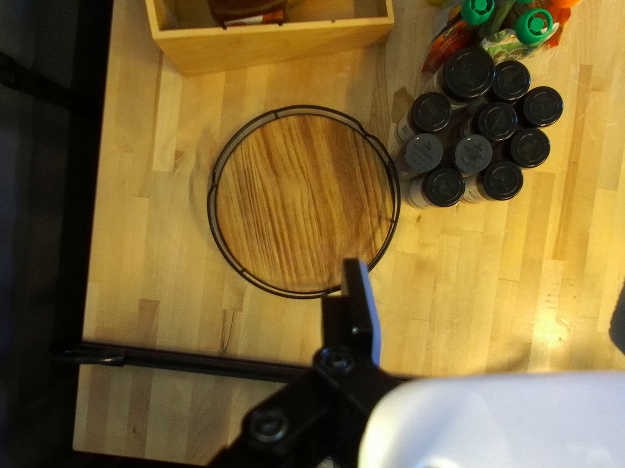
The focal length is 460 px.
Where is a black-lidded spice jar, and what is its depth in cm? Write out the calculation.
Pixel: (437, 187)
Endpoints: (434, 171), (436, 206)
Span in pixels = √((436 - 434)² + (206 - 171)²) = 35 px
Physical span ≈ 3.9 cm
Distance from the camera = focal length · physical span / span in pixels = 460 · 3.9 / 35 = 51.3 cm
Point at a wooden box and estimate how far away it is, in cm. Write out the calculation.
Pixel: (330, 26)
Endpoints: (153, 37), (384, 37)
Span in pixels = 384 - 153 = 231 px
Physical span ≈ 28.1 cm
Distance from the camera = focal length · physical span / span in pixels = 460 · 28.1 / 231 = 56.0 cm
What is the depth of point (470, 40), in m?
0.503
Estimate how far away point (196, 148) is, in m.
0.610
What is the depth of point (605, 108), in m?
0.599
